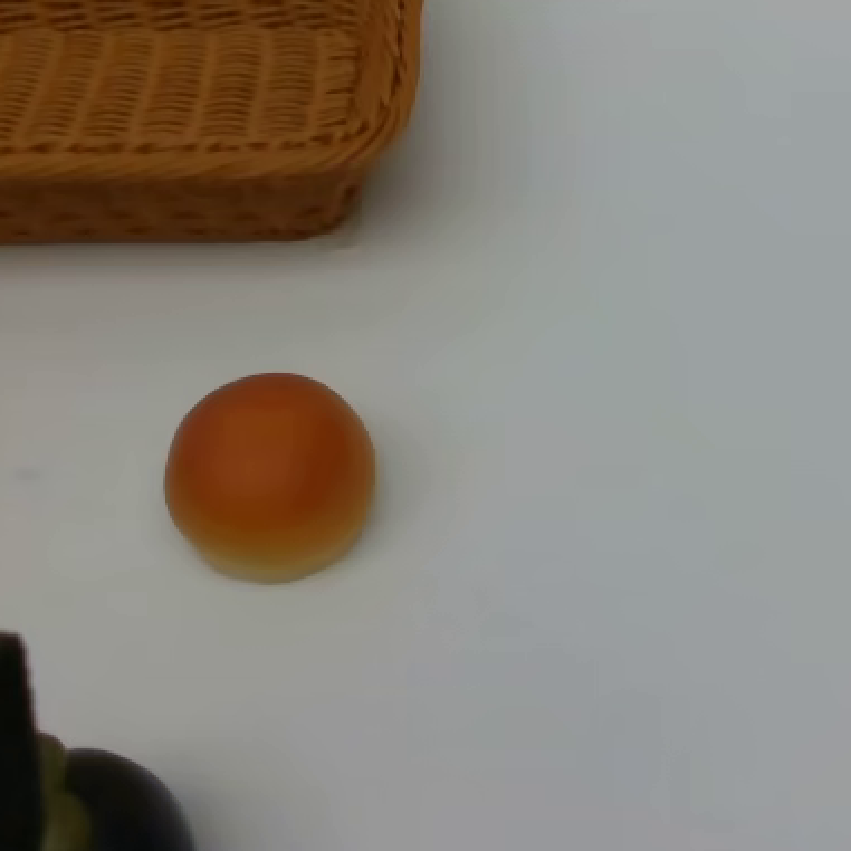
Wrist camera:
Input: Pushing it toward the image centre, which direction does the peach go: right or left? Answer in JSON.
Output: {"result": "right"}
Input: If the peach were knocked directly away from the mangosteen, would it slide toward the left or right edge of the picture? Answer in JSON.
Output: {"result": "right"}
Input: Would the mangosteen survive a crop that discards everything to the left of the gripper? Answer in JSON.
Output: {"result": "no"}
